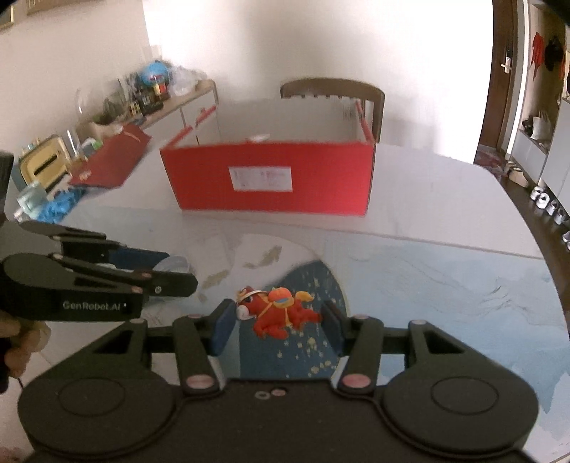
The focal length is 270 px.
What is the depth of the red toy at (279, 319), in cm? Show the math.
Actual span ≈ 2.9 cm
Endpoints: (279, 286), (279, 339)
Span in the image = 339 − 286 = 53 px
Distance from the camera = focal length × actual span / span in the image = 270 × 2.9 / 53 = 14.8 cm
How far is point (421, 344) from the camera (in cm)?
7.1
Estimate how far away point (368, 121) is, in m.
0.997
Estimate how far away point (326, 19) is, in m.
0.773
